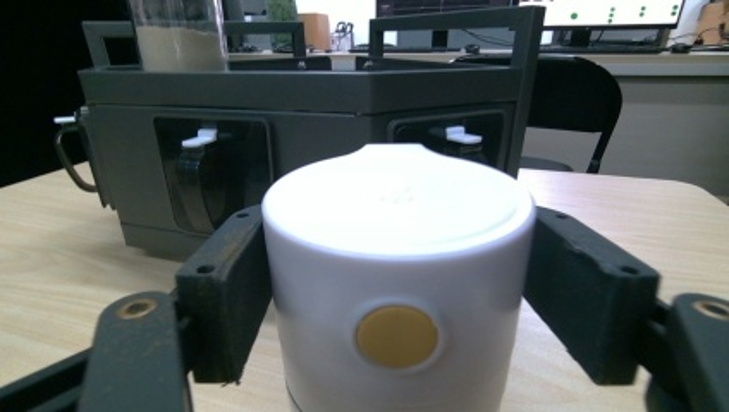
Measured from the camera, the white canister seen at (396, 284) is 6 cm away.
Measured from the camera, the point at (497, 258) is 7 cm away.
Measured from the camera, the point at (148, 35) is 29 cm away.
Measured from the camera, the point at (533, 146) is 139 cm away.
